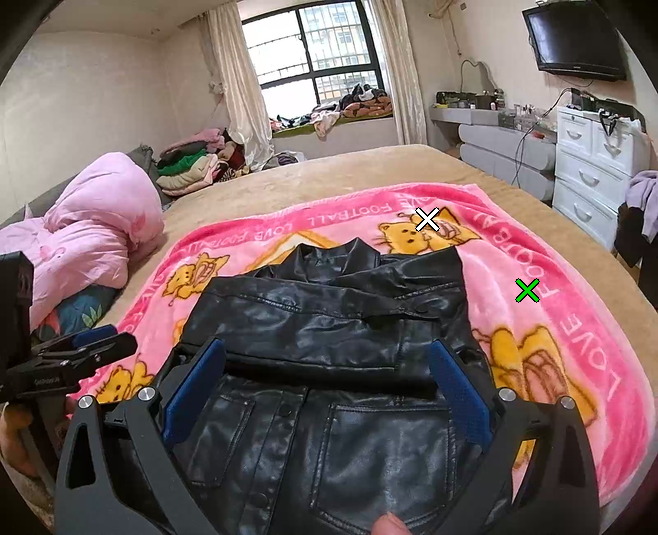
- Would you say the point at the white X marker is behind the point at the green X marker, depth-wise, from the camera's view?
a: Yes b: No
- a: Yes
